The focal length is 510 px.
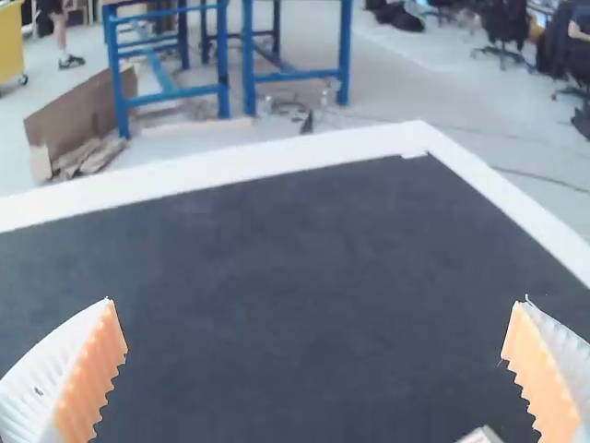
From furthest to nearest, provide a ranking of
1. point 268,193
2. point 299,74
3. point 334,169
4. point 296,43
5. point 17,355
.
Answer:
point 296,43 → point 299,74 → point 334,169 → point 268,193 → point 17,355

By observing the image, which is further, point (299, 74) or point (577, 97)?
point (577, 97)

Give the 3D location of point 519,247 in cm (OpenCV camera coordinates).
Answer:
(35.1, 2.9, 82.6)

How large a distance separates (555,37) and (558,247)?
489.8 centimetres

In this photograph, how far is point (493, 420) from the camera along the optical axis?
0.521 m

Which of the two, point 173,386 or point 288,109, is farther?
point 288,109

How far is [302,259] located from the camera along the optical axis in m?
0.774

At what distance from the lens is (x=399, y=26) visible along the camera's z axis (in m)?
6.890

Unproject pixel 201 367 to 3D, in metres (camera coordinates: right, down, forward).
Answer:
(-0.140, 0.164, 0.579)

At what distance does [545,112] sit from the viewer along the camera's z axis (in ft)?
14.667

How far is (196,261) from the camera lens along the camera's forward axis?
754 millimetres

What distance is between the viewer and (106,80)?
3.166 meters

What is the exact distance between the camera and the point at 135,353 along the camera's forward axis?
1.924 feet

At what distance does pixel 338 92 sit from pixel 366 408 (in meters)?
3.729

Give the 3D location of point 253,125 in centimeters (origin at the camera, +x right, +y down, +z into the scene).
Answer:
(-45.1, -74.5, 351.0)

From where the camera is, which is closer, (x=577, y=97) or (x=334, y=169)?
(x=334, y=169)

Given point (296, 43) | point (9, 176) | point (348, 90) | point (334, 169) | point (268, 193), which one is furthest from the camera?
point (296, 43)

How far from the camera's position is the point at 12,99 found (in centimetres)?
419.1

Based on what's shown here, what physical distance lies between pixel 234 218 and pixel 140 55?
456.7 centimetres

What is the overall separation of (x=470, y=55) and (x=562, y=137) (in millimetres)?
2646

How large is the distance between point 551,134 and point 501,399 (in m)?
3.989

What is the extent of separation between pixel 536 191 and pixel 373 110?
1.542 meters

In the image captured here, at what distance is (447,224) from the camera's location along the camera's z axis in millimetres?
876
